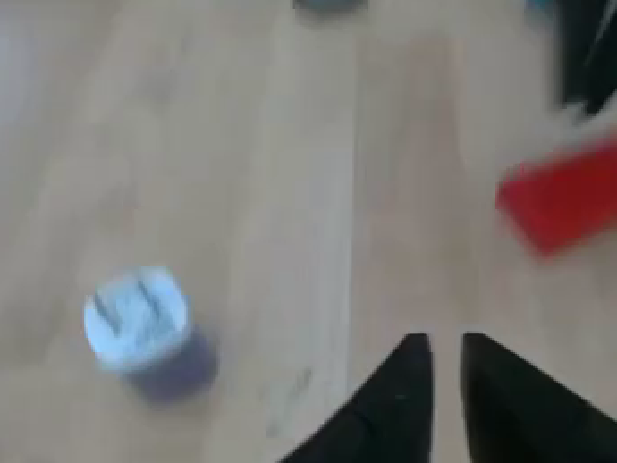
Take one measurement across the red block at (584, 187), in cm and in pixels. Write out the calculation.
True span: about 3.3 cm
Edge pixels: (569, 152), (602, 228)
Span in the image = sqrt((602 - 569)^2 + (228 - 152)^2) = 83 px
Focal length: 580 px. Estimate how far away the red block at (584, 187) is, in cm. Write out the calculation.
Distance from the camera = focal length * true span / span in the image = 580 * 3.3 / 83 = 23.1 cm
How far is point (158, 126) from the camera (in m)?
0.272
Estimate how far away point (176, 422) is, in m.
0.189
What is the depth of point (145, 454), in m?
0.183
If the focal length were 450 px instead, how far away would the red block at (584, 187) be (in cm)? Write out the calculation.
Distance from the camera = focal length * true span / span in the image = 450 * 3.3 / 83 = 17.9 cm
